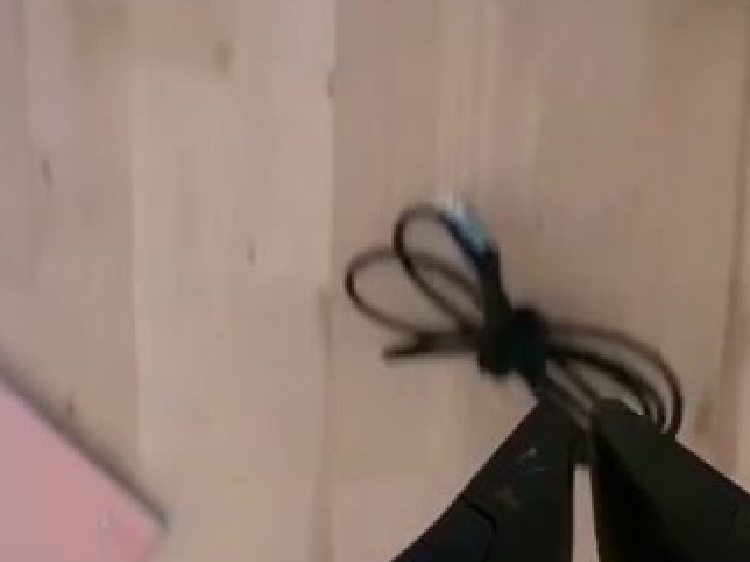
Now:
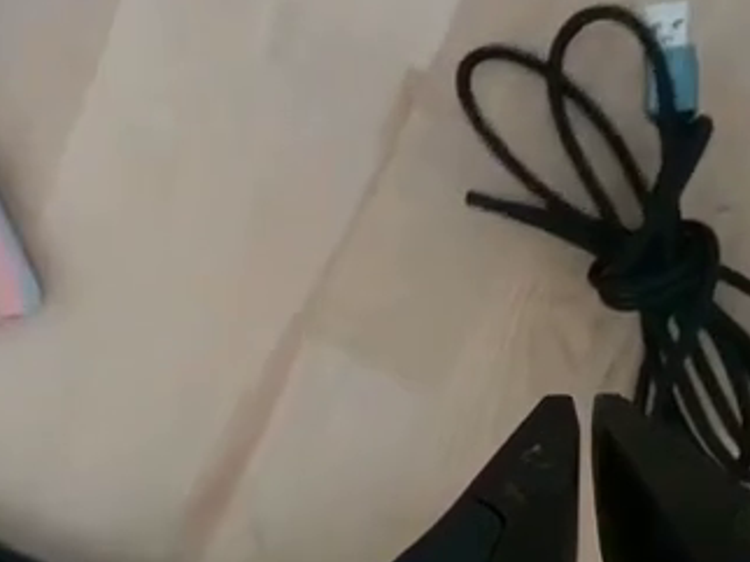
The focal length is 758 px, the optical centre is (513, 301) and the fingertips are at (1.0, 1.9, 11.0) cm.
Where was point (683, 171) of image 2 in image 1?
[495, 283]
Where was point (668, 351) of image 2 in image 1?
[542, 383]
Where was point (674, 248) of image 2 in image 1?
[515, 326]
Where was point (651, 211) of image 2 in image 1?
[488, 313]
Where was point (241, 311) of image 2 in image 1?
[284, 483]
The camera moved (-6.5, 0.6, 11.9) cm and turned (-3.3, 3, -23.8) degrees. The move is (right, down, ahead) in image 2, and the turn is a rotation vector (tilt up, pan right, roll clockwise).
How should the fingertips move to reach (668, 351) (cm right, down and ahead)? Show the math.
Same point in image 1: (542, 383)
Lens distortion: small
Without the rotation = (542, 383) rotated by (3.3, -3, 23.8) degrees = (477, 337)
Shift in x = 477 - 668 = -191 px
Pixels from centre = 477 - 513 = -36 px
Depth = (focal length * move right - pixels from centre * move ahead) / shift = (758 * (-6.5) - (-36) * 11.9) / (-191) = (-4927 - (-428.4)) / (-191) = -4498.6 / (-191) = 23.6 cm
Right of the camera = (x - centre x) * depth / focal length = (668 - 513) * 23.6 / 758 = 4.8 cm
Down from the camera = (y - centre y) * depth / focal length = (351 - 301) * 23.6 / 758 = 1.6 cm
Offset = (right, down, depth) - fingertips = (4.8, 1.6, 23.6) - (1.0, 1.9, 11.0) = (3.8, -0.3, 12.6) cm
Would closing now pinch that exact spot? no
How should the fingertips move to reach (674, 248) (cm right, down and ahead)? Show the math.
Same point in image 1: (515, 326)
Lens distortion: small
Without the rotation = (515, 326) rotated by (3.3, -3, 23.8) degrees = (475, 274)
Shift in x = 475 - 674 = -199 px
Pixels from centre = 475 - 513 = -38 px
Depth = (focal length * move right - pixels from centre * move ahead) / shift = (758 * (-6.5) - (-38) * 11.9) / (-199) = (-4927 - (-452.2)) / (-199) = -4474.8 / (-199) = 22.5 cm
Right of the camera = (x - centre x) * depth / focal length = (674 - 513) * 22.5 / 758 = 4.8 cm
Down from the camera = (y - centre y) * depth / focal length = (248 - 301) * 22.5 / 758 = -1.6 cm
Offset = (right, down, depth) - fingertips = (4.8, -1.6, 22.5) - (1.0, 1.9, 11.0) = (3.8, -3.5, 11.5) cm
Would closing now pinch that exact spot? no
